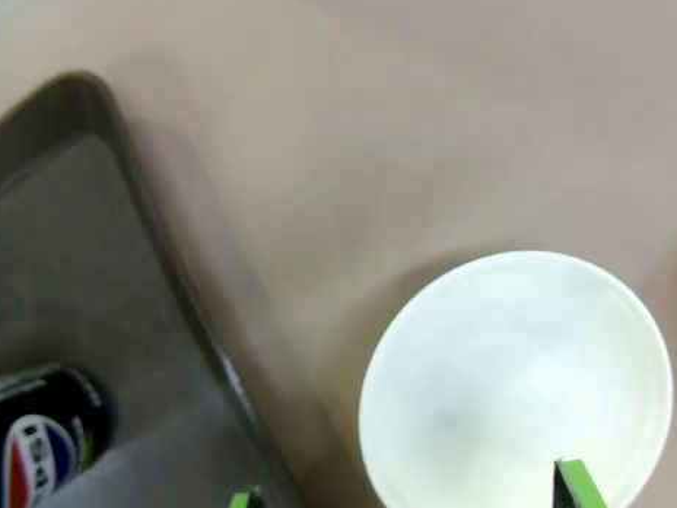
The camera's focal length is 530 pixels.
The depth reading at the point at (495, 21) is 8 inches.
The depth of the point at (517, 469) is 8 inches.
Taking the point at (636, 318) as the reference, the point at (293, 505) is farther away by 2 inches.
